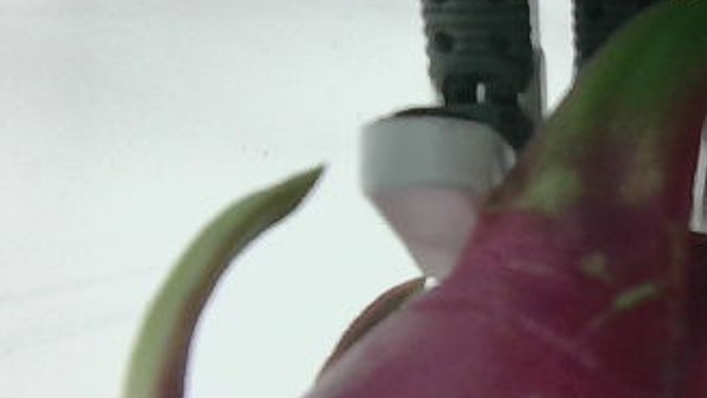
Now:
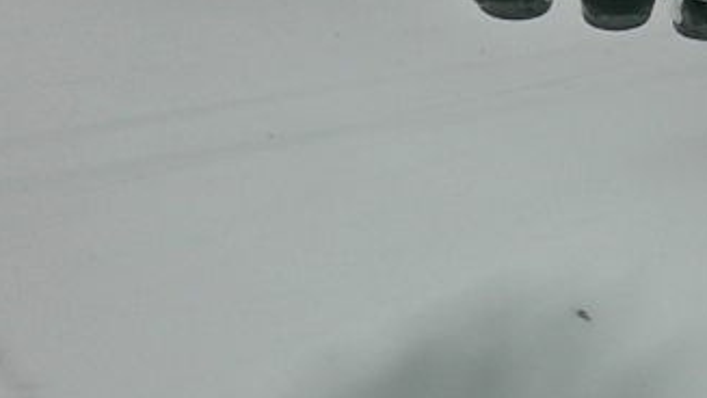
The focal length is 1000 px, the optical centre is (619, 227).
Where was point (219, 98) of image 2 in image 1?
[96, 270]
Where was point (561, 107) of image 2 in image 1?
hidden
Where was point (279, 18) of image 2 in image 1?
[171, 187]
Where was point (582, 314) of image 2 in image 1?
out of view
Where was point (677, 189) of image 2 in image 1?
hidden
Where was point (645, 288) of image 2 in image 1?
out of view
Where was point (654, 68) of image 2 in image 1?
hidden
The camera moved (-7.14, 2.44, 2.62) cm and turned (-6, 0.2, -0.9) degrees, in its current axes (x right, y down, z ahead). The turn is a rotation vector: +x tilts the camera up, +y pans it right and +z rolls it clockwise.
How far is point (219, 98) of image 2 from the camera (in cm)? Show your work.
In image 1: (96, 270)
Lens distortion: small
Corrected for the turn = (96, 270) rotated by (6, -0.2, 0.9) degrees = (91, 157)
Parallax in x = 91 - 219 = -128 px
Pixels from centre = 91 - 619 = -528 px
Depth = (focal length * move right - pixels from centre * move ahead) / parallax = (1000 * (-7.14) - (-528) * 2.62) / (-128) = (-7140 - (-1383.36)) / (-128) = -5756.64 / (-128) = 45.0 cm
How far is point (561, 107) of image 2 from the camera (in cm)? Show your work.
In image 1: hidden, so can't triangulate
Depth ≈ 56.3 cm
